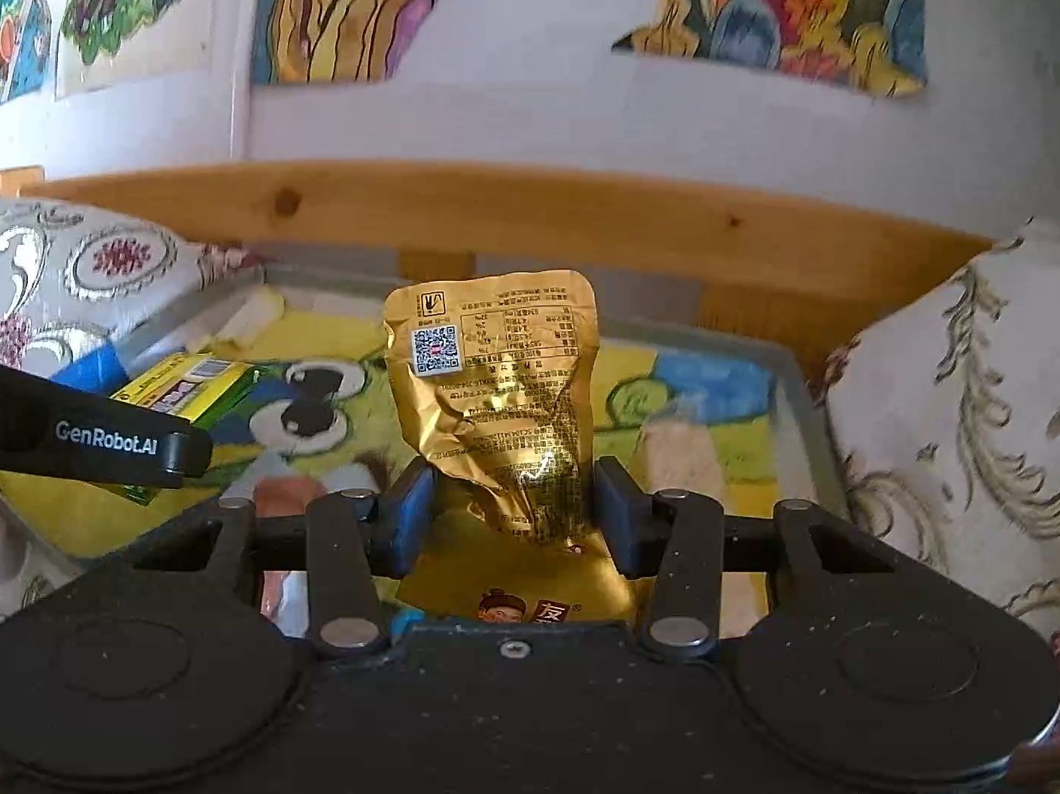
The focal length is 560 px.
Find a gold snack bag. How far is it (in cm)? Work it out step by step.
Location: (490, 361)
Edge pixels: (487, 278), (505, 531)
Apparent size = √((505 - 487)² + (531 - 278)²) = 254 px
Actual size ≈ 6.6 cm
Depth = focal length × actual size / apparent size = 560 × 6.6 / 254 = 14.6 cm
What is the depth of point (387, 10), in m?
0.361
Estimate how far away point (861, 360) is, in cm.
23.8
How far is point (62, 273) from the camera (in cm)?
25.4
